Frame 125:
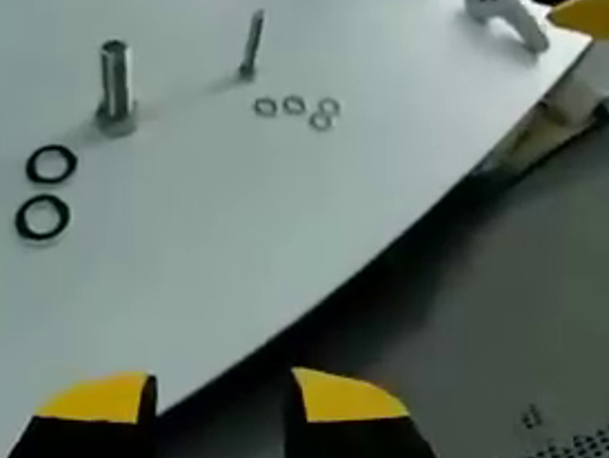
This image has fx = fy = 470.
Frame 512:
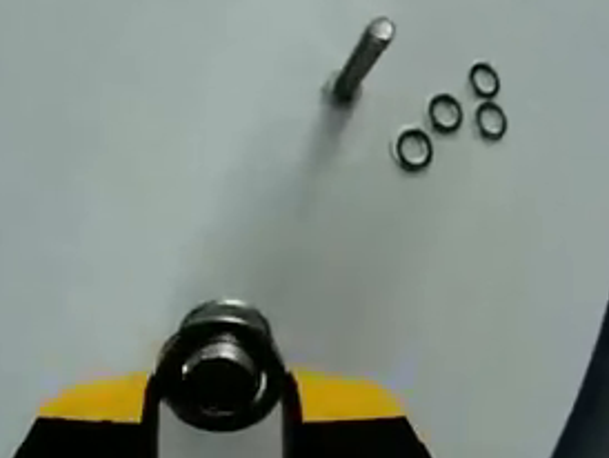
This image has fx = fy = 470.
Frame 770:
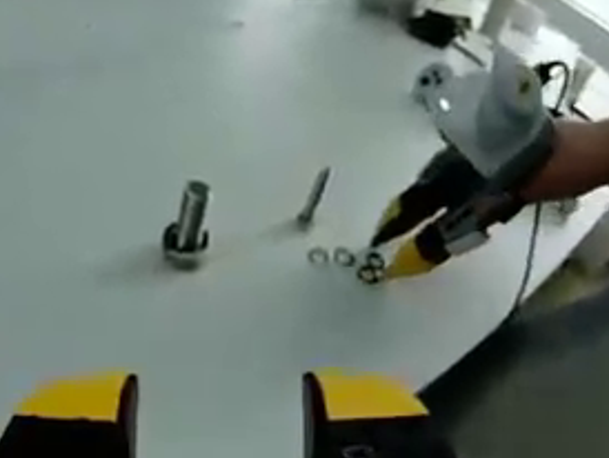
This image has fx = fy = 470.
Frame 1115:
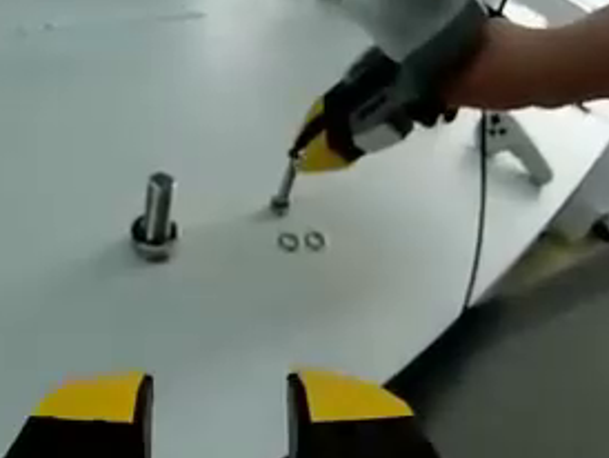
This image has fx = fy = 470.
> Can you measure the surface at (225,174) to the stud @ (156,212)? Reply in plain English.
Close to 12.6 cm.
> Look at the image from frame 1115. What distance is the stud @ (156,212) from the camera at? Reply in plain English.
Looks like 30.7 cm.
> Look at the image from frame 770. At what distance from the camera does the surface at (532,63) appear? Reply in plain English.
About 114.3 cm from the camera.
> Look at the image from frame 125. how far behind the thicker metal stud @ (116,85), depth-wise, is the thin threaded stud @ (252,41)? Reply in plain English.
Estimated 6.2 cm.
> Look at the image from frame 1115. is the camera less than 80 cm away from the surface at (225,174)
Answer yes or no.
yes
